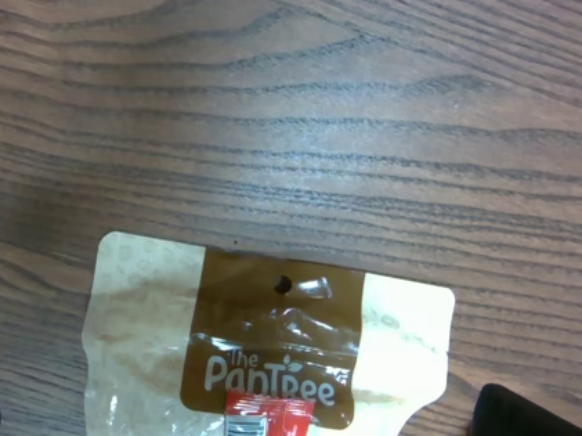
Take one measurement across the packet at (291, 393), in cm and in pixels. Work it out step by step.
Real size ≈ 13.9 cm
Edge pixels: (87, 361), (412, 413)
Apparent size = √((412 - 87)² + (413 - 361)²) = 329 px
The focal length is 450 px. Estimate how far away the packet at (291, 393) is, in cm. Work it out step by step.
Depth = focal length × real size / apparent size = 450 × 13.9 / 329 = 19.0 cm
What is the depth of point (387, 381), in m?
0.186
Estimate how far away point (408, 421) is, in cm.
21.4
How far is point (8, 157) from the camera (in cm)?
17.8
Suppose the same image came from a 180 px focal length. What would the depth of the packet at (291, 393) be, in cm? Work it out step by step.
Depth = focal length × real size / apparent size = 180 × 13.9 / 329 = 7.6 cm
